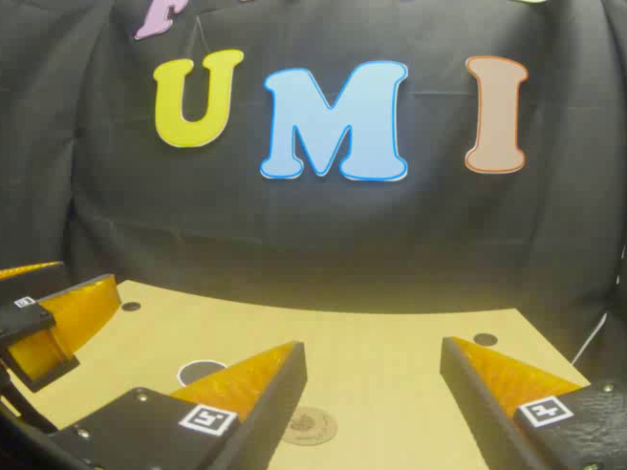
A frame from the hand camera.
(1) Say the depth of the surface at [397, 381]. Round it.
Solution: ~0.46 m
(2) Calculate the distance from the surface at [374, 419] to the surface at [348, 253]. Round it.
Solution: ~0.44 m
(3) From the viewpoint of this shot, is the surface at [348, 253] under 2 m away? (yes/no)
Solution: yes
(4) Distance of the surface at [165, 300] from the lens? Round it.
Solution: ~0.76 m
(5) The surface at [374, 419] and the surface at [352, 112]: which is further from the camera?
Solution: the surface at [352, 112]
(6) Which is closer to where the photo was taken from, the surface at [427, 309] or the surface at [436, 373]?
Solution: the surface at [436, 373]
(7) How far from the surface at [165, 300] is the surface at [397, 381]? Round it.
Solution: ~0.62 m
